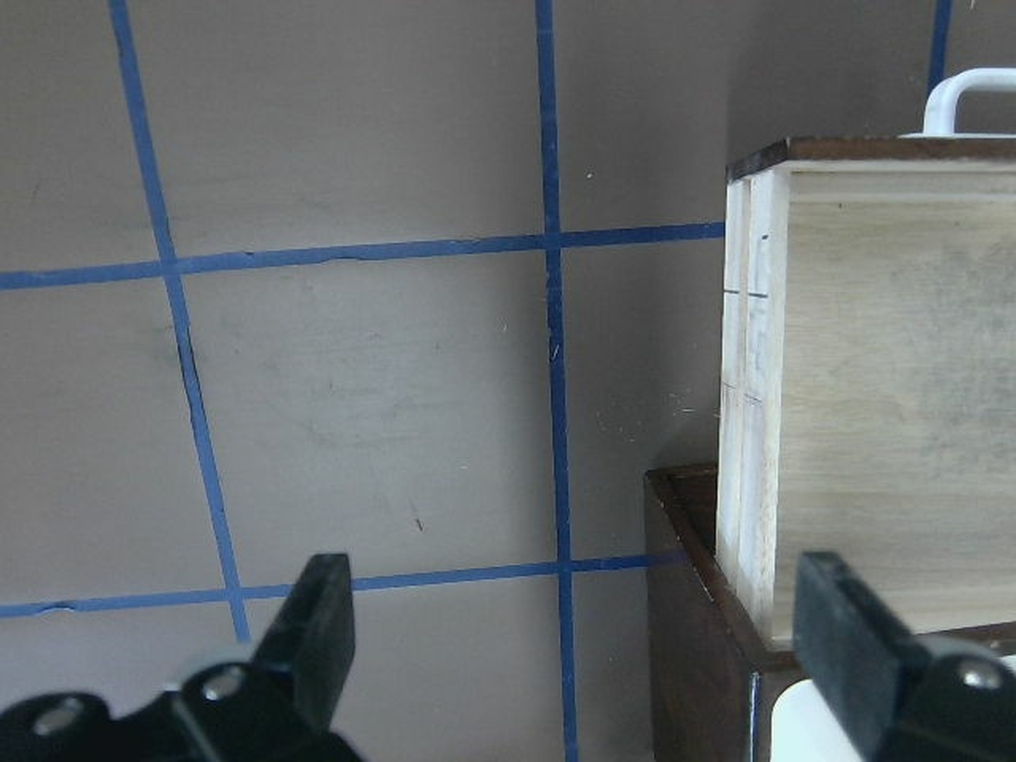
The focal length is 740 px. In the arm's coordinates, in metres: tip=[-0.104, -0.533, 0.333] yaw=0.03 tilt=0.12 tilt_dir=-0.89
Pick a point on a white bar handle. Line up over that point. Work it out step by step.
White bar handle: at (989, 80)
Where the gripper would land: (511, 288)
Error right in the image ≈ 0.209 m
Error up in the image ≈ 0.110 m
Image right, in the arm's axes = (cos(yaw), sin(yaw)) = (cos(0.03), sin(0.03)) = (1.000, 0.030)
Image up, in the arm's axes = (-sin(yaw), cos(yaw)) = (-0.030, 1.000)
Move = error right × image right + error up × image up = 0.209 × (1.000, 0.030) + 0.110 × (-0.030, 1.000) = (0.206, 0.116) m
New position = tip + move = (-0.104, -0.533) + (0.206, 0.116) = (0.102, -0.417) m
Length of the move = √(0.206² + 0.116²) = 0.236 m
Lined up to begin with (within 0.02 m)? 0.236 ≥ 0.02, so no
